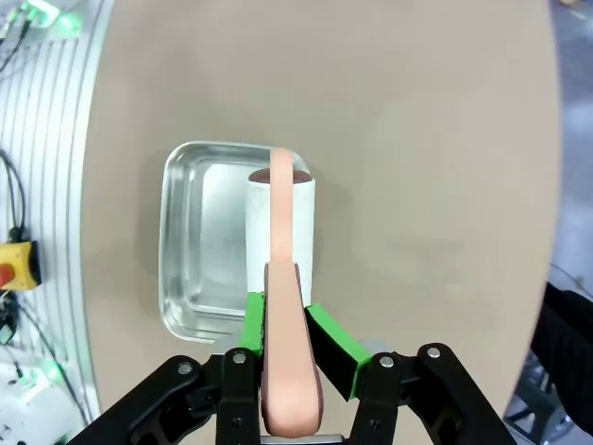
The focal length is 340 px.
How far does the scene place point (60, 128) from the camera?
458 millimetres

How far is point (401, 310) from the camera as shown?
14.77 inches

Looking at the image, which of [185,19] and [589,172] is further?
[589,172]

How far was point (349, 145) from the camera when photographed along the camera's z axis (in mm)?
353

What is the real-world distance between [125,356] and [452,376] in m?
0.390

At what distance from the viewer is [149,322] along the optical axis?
35.8cm

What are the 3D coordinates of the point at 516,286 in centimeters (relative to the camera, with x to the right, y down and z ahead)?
(29.1, 8.4, 38.4)

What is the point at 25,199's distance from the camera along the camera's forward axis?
0.466 m

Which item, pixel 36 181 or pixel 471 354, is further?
pixel 36 181

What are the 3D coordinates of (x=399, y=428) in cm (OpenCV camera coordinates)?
(14.1, 28.0, 39.4)

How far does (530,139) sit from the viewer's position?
36.6cm

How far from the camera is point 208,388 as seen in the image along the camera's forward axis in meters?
0.093

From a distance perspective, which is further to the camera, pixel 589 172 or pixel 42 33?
pixel 589 172

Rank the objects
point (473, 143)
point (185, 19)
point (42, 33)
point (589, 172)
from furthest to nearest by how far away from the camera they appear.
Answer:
point (589, 172)
point (42, 33)
point (473, 143)
point (185, 19)

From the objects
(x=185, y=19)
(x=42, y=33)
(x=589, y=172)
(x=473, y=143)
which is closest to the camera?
(x=185, y=19)

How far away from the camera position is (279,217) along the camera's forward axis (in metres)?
0.169

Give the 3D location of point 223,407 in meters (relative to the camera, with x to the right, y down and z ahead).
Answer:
(-0.019, 0.049, 0.080)

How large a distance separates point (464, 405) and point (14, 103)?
719 mm

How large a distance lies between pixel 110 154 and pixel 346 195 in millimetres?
261

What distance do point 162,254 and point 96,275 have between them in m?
0.127

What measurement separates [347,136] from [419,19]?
0.592 feet

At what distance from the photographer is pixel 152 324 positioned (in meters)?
0.358

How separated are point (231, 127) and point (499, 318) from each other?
40.6cm
